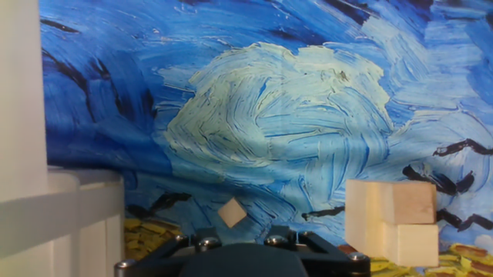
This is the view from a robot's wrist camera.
breadth of the small tan wooden block near column 232, row 211 (metres) = 0.021
